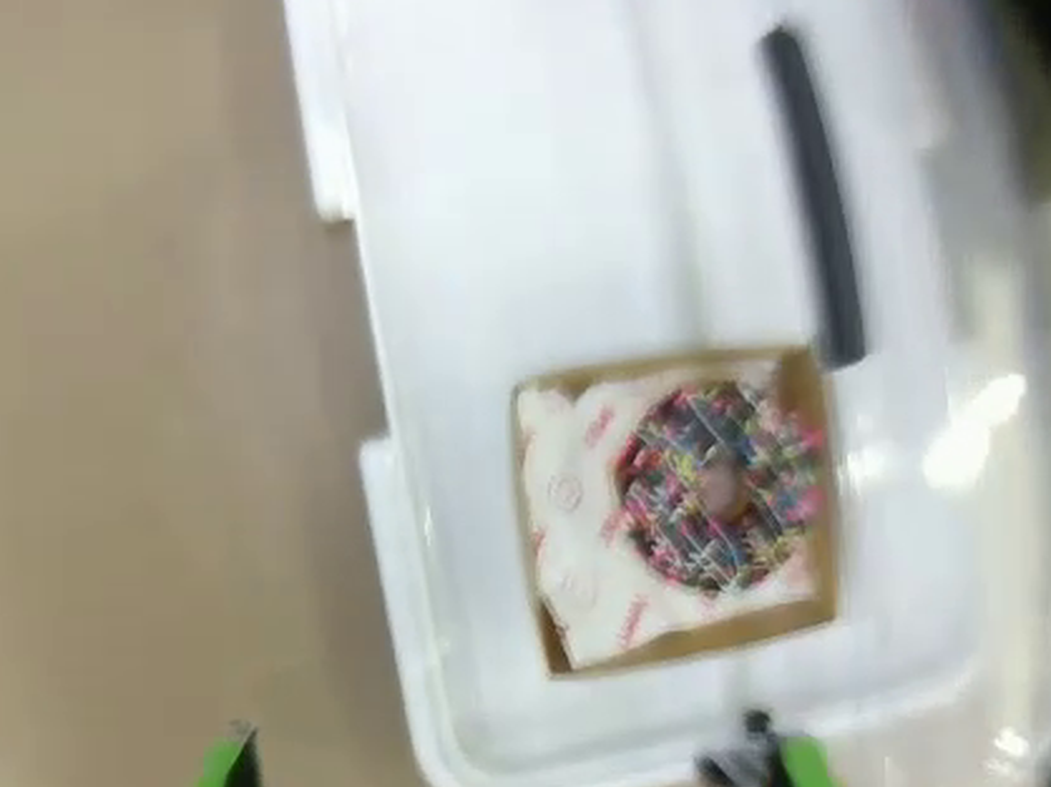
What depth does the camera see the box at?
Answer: around 39.1 cm
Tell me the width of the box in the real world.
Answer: around 14.6 cm
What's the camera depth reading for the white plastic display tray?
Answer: around 39.7 cm
